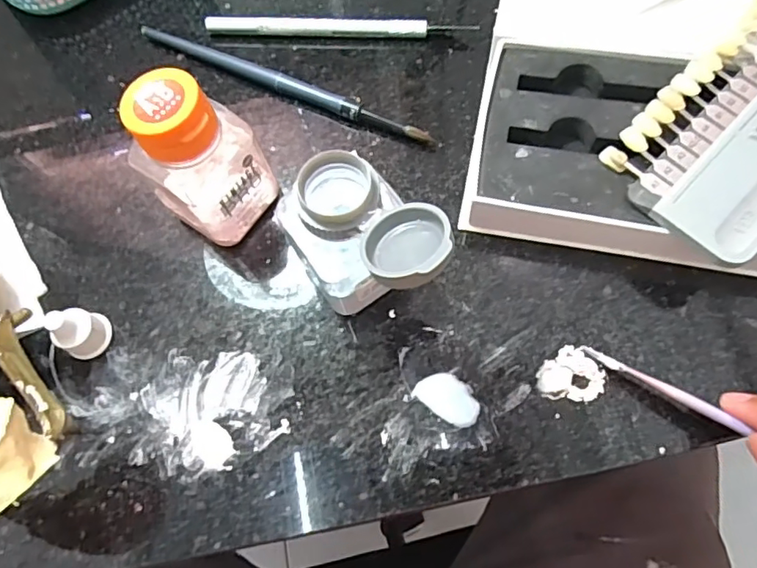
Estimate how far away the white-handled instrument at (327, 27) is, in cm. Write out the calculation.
Opposite edges: (204, 25), (477, 30)
True size across the line of sight ≈ 14.1 cm
Size in pixels = sqrt((477 - 204)^2 + (30 - 25)^2) = 273 px
Focal length ≈ 550 px
Distance = focal length * true size / size in pixels = 550 * 14.1 / 273 = 28.4 cm
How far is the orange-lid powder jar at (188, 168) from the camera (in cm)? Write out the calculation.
Opposite edges: (124, 91), (264, 213)
True size across the line of sight ≈ 7.6 cm
Size in pixels = sqrt((264 - 124)^2 + (213 - 91)^2) = 186 px
Distance = focal length * true size / size in pixels = 550 * 7.6 / 186 = 22.5 cm
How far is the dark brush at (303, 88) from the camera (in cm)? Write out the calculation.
Opposite edges: (141, 28), (435, 143)
True size across the line of sight ≈ 15.8 cm
Size in pixels = sqrt((435 - 141)^2 + (143 - 28)^2) = 316 px
Distance = focal length * true size / size in pixels = 550 * 15.8 / 316 = 27.5 cm
